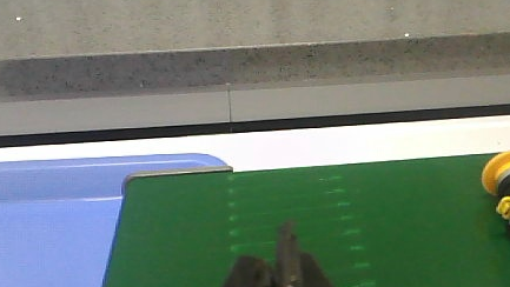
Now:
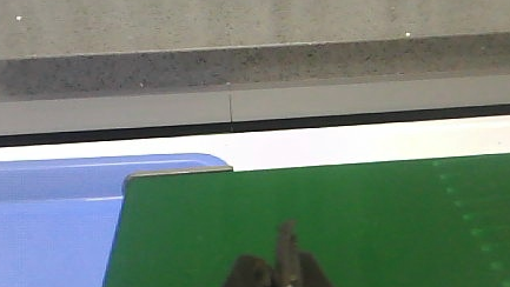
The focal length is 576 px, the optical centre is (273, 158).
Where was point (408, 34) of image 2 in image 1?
[407, 35]
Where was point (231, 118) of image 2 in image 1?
[230, 118]
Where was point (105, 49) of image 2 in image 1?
[104, 50]
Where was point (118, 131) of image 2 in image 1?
[118, 131]
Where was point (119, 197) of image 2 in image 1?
[119, 197]
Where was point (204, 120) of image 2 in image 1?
[203, 120]
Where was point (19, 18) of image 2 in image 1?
[19, 18]
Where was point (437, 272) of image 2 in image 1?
[436, 272]
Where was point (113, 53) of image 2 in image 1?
[113, 54]
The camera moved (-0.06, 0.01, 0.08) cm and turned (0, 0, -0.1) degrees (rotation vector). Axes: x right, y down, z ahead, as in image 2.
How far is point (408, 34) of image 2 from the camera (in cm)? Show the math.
Same point in image 1: (407, 35)
Lens distortion: small
Corrected for the turn = (407, 35) rotated by (0, 0, 0.1) degrees = (407, 35)
Parallax in x = 407 - 408 = -1 px, too small to triangulate
Depth ~ 56.2 cm
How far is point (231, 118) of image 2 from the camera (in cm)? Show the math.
Same point in image 1: (230, 118)
Lens distortion: small
Corrected for the turn = (230, 118) rotated by (0, 0, 0.1) degrees = (230, 118)
Parallax in x = 230 - 231 = -1 px, too small to triangulate
Depth ~ 59.5 cm
